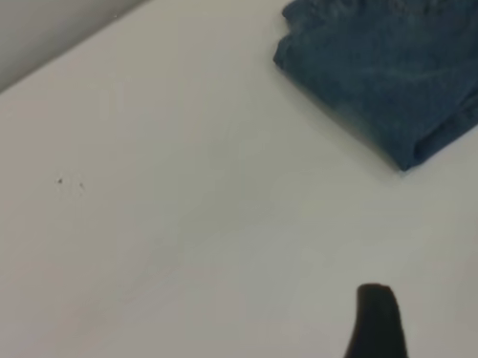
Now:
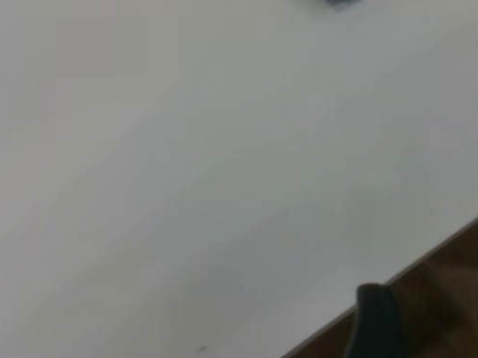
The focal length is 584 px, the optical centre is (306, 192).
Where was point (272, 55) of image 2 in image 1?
[344, 230]
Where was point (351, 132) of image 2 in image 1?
[414, 304]
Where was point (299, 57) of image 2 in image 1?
[367, 231]
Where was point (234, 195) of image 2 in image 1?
out of view
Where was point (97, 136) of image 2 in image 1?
[206, 312]
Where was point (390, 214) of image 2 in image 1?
out of view
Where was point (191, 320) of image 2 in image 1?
out of view
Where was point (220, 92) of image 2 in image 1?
[302, 266]
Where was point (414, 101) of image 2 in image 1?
[467, 274]
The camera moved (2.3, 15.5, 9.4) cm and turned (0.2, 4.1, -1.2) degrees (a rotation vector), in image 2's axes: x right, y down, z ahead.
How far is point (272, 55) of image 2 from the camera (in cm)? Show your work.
Same point in image 1: (344, 230)
Lens distortion: small
Corrected for the turn = (344, 230) rotated by (-0.2, -4.1, 1.2) degrees = (301, 232)
Disparity in y = 232 − 55 = 177 px
Pixels from centre = 232 − 192 = 40 px
Depth = (focal length × move down − pixels from centre × move ahead) ÷ disparity = (584 × 15.5 − 40 × 9.4) ÷ 177 = (9052 − 376) ÷ 177 = 8676 ÷ 177 = 49.0 cm
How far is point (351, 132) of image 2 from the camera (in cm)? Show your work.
Same point in image 1: (414, 304)
Lens distortion: small
Corrected for the turn = (414, 304) rotated by (-0.2, -4.1, 1.2) degrees = (369, 307)
Disparity in y = 307 − 132 = 175 px
Pixels from centre = 307 − 192 = 115 px
Depth = (focal length × move down − pixels from centre × move ahead) ÷ disparity = (584 × 15.5 − 115 × 9.4) ÷ 175 = (9052 − 1081) ÷ 175 = 7971 ÷ 175 = 45.5 cm
